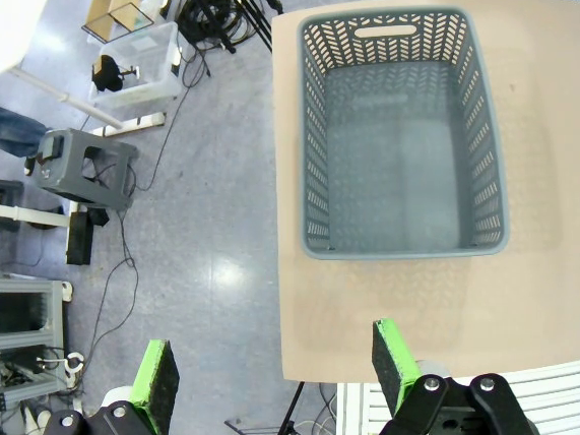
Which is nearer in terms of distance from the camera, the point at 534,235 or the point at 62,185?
the point at 534,235

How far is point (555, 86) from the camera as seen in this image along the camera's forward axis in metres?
0.44

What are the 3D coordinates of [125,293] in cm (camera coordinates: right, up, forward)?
(-80.1, -36.6, 164.3)

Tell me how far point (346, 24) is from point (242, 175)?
1.14 meters

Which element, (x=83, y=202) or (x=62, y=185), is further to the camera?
(x=83, y=202)

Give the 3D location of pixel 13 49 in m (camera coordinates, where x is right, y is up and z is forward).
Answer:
(-0.905, 0.567, 0.875)

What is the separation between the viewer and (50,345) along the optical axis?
157.6cm

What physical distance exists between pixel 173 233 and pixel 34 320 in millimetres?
987

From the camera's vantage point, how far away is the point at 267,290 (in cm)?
143.3

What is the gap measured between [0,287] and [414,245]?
5.889 feet

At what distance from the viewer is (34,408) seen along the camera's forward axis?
180.6cm

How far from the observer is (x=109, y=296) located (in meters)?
1.67

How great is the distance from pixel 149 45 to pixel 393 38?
67.81 inches

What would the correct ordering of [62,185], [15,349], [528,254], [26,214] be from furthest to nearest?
[15,349]
[26,214]
[62,185]
[528,254]

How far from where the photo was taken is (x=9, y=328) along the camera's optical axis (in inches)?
63.74

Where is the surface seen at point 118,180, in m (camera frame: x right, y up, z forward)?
(-0.824, 0.183, 1.633)

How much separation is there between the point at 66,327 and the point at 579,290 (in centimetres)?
221.1

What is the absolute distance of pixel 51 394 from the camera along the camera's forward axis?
1739 millimetres

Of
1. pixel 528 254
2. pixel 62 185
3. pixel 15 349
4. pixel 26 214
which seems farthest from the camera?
pixel 15 349

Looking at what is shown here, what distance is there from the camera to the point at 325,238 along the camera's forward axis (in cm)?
48.5

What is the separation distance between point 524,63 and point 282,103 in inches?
15.58

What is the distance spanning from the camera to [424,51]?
0.47 metres

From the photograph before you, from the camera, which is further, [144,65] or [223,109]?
[144,65]
